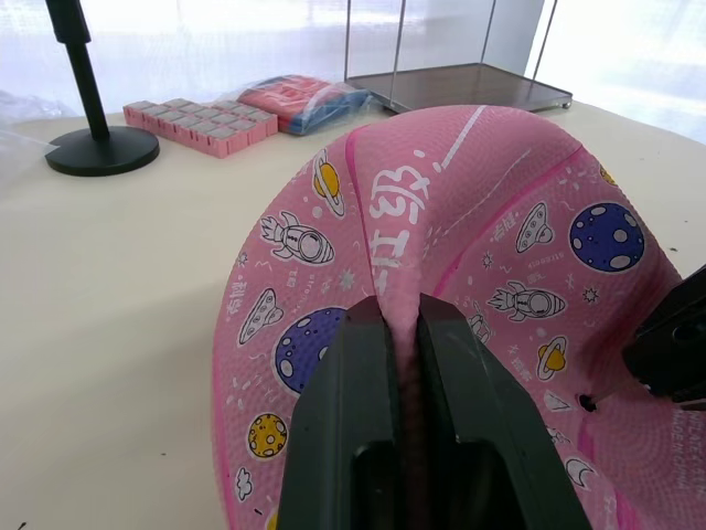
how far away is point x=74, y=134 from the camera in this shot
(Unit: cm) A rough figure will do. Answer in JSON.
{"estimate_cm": 44}
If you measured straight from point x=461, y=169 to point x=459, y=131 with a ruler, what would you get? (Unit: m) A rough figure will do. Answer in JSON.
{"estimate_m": 0.01}
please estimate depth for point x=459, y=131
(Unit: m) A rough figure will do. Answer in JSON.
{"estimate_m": 0.11}
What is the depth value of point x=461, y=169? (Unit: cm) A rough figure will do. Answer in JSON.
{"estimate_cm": 11}
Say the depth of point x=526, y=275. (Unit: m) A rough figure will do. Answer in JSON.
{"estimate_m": 0.15}
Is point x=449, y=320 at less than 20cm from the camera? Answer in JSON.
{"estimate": true}
